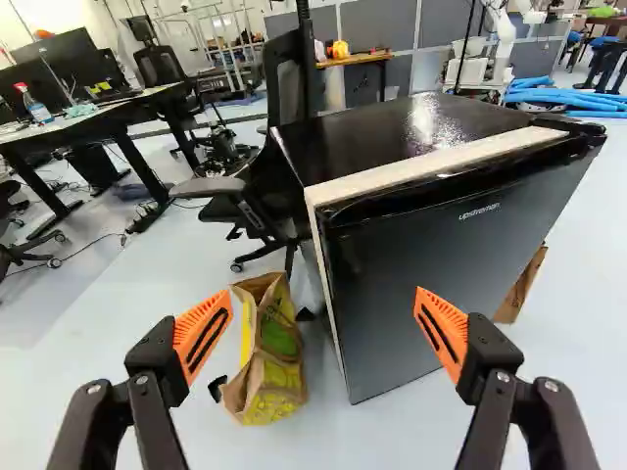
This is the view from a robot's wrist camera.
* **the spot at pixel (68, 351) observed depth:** 110.6 cm
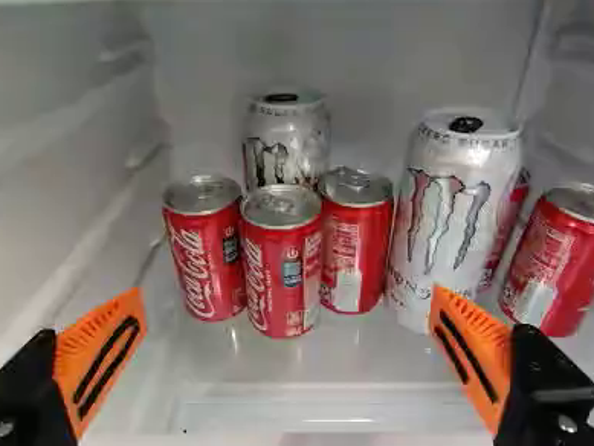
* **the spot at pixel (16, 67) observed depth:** 17.8 cm
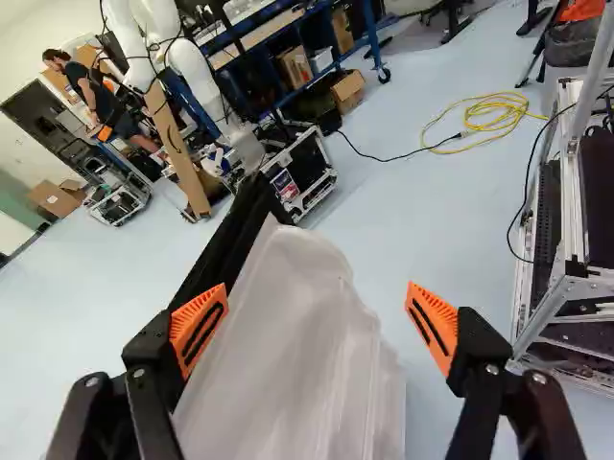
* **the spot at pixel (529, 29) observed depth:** 188.4 cm
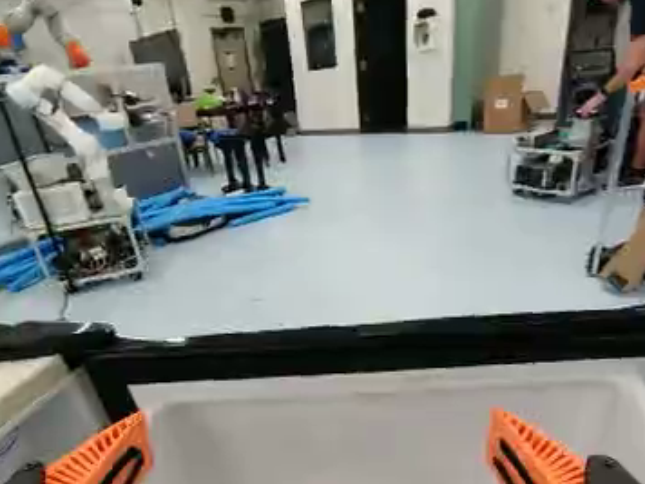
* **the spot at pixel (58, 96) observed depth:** 235.8 cm
